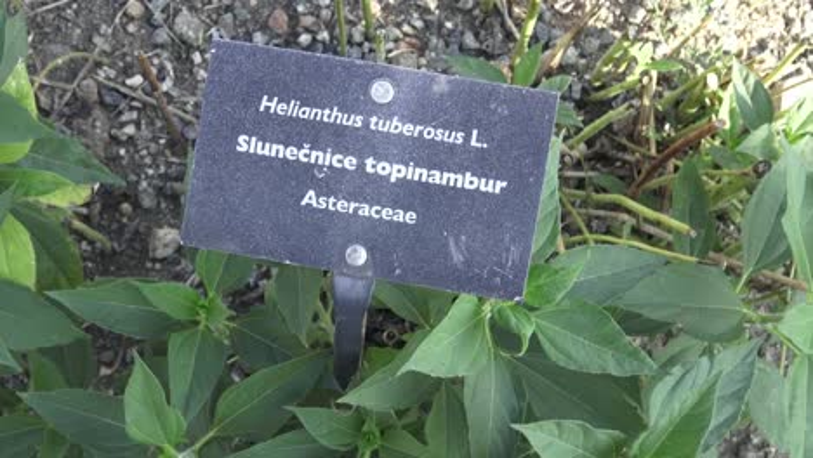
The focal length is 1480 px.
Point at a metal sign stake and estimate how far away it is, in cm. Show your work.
Position in the image: (351, 313)
Edge pixels: (343, 387), (356, 245)
Size in pixels = √((356 - 343)² + (387 - 245)²) = 143 px
Physical size ≈ 5.1 cm
Depth = focal length × physical size / size in pixels = 1480 × 5.1 / 143 = 52.8 cm
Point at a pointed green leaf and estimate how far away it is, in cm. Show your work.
Position in the image: (117, 309)
Edge pixels: (49, 292), (178, 327)
Size in pixels = √((178 - 49)² + (327 - 292)²) = 134 px
Physical size ≈ 4.9 cm
Depth = focal length × physical size / size in pixels = 1480 × 4.9 / 134 = 54.1 cm
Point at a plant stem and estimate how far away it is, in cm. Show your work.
Position in the image: (633, 209)
Edge pixels: (561, 189), (694, 231)
Size in pixels = √((694 - 561)² + (231 - 189)²) = 139 px
Physical size ≈ 6.4 cm
Depth = focal length × physical size / size in pixels = 1480 × 6.4 / 139 = 68.1 cm
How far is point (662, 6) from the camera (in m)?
0.795
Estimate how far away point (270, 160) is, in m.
0.500
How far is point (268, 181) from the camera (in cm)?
50.0
